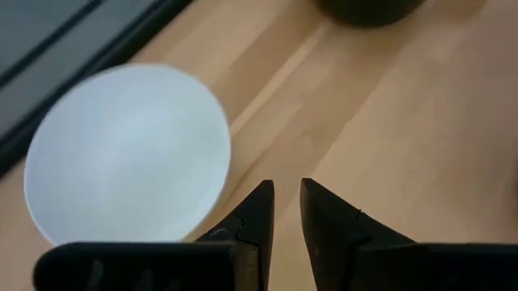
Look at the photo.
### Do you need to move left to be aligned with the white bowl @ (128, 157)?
Yep

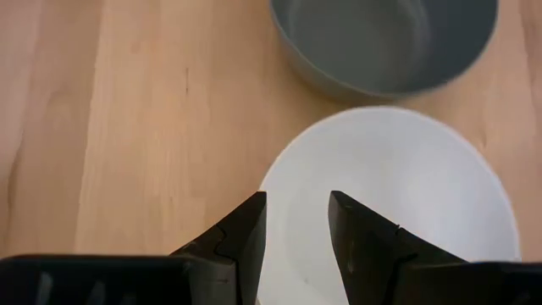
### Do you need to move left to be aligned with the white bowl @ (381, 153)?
Nope

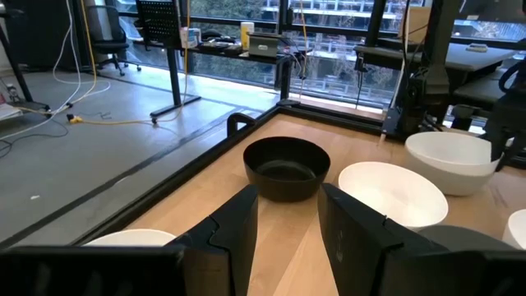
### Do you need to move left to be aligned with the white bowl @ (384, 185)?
Nope

